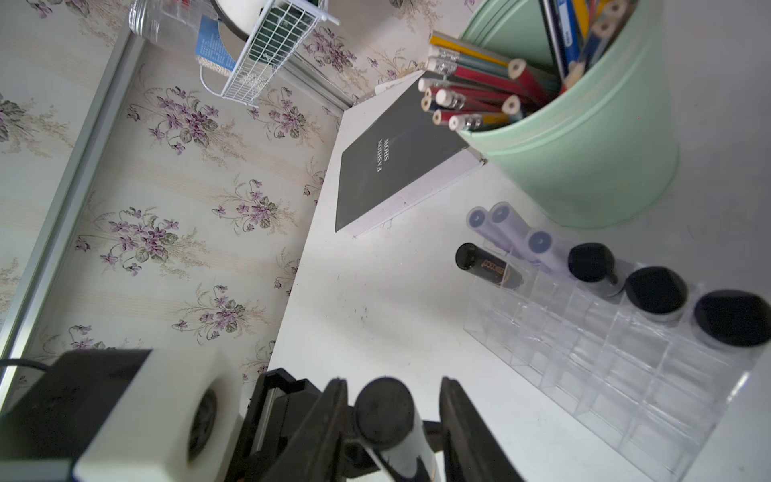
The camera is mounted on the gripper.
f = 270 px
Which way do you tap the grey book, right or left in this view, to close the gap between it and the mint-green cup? right
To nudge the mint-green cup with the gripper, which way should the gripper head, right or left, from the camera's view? right
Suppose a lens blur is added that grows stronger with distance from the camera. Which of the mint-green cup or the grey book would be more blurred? the grey book
